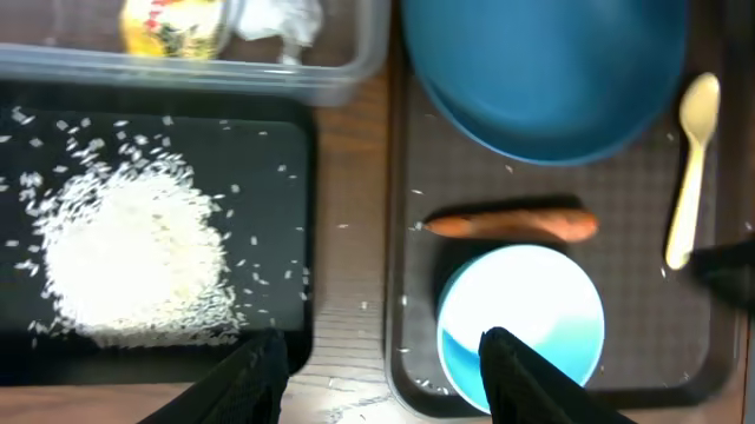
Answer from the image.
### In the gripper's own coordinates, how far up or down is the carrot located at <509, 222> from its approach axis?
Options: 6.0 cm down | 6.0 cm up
6.0 cm down

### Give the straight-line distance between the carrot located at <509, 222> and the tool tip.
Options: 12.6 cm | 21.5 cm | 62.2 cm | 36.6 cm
21.5 cm

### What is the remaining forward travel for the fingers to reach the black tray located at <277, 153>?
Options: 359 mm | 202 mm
202 mm

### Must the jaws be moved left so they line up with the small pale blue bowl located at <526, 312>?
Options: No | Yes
No

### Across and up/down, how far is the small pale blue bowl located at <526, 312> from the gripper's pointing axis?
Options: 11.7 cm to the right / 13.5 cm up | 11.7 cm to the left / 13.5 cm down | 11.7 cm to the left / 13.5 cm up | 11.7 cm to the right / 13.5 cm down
11.7 cm to the right / 13.5 cm down

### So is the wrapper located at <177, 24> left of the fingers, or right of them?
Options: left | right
left

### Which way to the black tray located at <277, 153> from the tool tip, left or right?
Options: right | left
left

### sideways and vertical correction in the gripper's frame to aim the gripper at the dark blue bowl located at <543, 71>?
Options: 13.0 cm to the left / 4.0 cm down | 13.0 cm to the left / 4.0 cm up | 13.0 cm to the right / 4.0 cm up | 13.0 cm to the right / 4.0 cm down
13.0 cm to the right / 4.0 cm up

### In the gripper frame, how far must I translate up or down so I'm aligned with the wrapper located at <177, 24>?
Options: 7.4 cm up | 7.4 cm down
7.4 cm up

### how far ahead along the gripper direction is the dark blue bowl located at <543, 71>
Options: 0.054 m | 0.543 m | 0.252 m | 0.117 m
0.252 m

